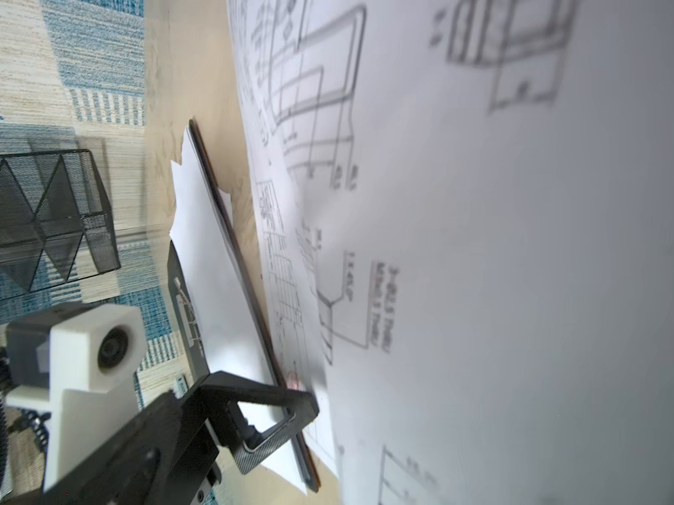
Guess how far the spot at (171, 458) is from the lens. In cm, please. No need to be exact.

9 centimetres

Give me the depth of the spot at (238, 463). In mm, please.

207 millimetres

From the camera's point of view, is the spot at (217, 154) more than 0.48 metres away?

no

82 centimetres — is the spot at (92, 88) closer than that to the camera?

yes

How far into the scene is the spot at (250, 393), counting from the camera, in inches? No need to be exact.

8 inches

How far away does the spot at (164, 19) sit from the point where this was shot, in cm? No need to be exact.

27 centimetres

